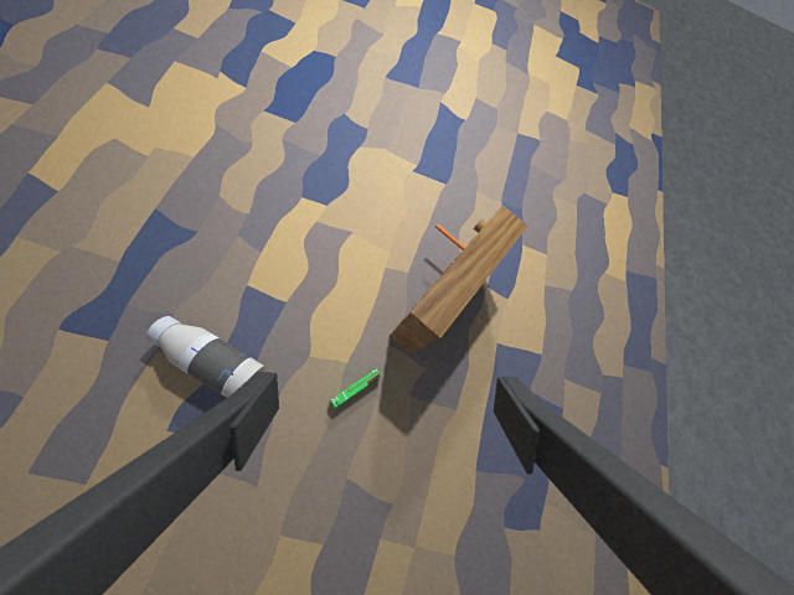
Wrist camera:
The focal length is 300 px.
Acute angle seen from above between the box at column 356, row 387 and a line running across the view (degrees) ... 34°
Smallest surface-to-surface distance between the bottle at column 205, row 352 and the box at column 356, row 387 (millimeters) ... 79 mm
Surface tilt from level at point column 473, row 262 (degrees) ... 0°
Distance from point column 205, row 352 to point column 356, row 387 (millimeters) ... 157 mm
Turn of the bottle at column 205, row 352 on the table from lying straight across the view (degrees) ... 30°
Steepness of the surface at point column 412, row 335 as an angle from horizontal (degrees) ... 90°
